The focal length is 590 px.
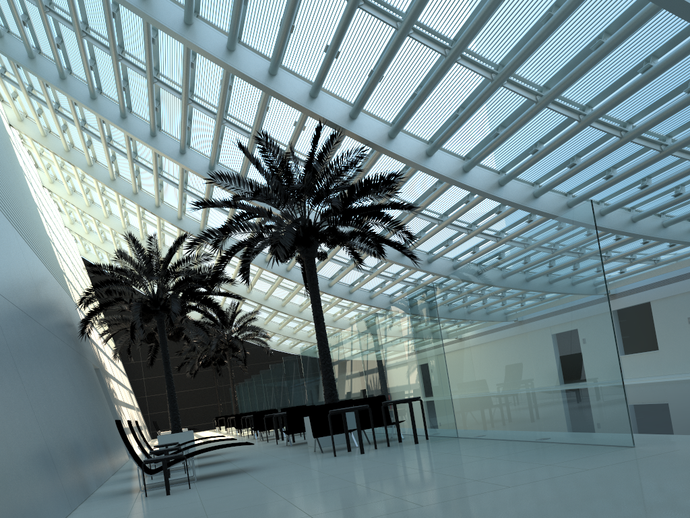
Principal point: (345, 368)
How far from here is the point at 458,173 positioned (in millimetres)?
13563

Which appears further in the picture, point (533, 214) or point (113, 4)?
point (533, 214)

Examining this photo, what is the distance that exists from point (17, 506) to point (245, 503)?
2.19 meters

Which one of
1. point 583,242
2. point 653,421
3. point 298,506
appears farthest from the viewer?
point 653,421

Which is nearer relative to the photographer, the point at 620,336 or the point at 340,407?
the point at 340,407

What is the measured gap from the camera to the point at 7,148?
17.9 m

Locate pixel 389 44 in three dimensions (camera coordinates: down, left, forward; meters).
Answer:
(-5.79, -0.80, 10.53)

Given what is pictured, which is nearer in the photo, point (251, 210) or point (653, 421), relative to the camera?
point (653, 421)

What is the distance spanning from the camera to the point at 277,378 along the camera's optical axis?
23.4m

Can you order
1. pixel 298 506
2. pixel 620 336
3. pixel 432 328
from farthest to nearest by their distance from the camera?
pixel 620 336, pixel 432 328, pixel 298 506

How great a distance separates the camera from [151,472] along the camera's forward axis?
9.28 m

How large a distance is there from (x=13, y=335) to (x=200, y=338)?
2306 centimetres

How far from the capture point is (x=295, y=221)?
11.6 metres

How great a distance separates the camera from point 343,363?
50.4 ft

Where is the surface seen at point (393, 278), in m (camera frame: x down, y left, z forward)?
(-3.49, -1.90, 22.91)

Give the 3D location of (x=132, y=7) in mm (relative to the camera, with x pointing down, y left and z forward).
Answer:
(-7274, 4284, 11837)

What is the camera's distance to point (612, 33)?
9324 mm

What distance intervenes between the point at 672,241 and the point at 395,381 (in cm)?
890

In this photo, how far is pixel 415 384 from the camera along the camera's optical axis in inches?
443

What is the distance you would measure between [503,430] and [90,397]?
10.7 metres

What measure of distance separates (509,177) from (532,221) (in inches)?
103

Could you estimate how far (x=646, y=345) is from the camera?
2452cm

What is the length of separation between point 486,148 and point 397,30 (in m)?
3.42
